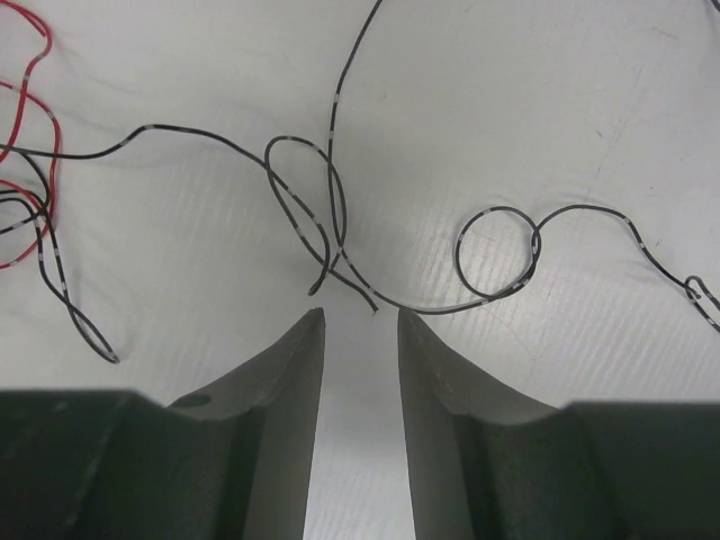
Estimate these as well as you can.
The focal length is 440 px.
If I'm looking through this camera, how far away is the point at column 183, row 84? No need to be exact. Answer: About 18 cm.
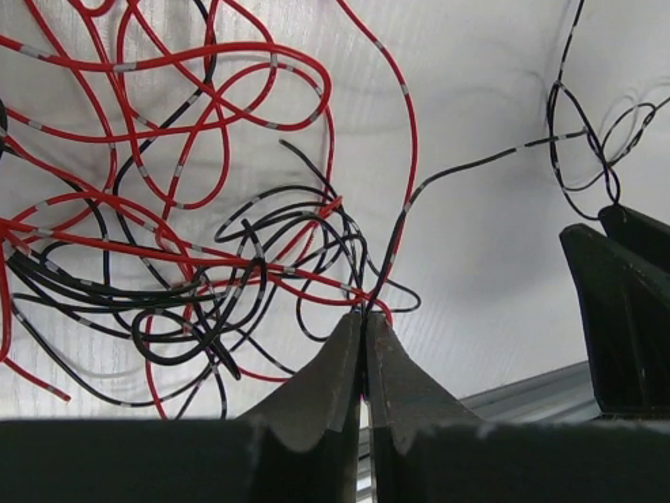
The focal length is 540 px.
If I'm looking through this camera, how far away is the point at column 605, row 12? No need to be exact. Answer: About 22 cm.
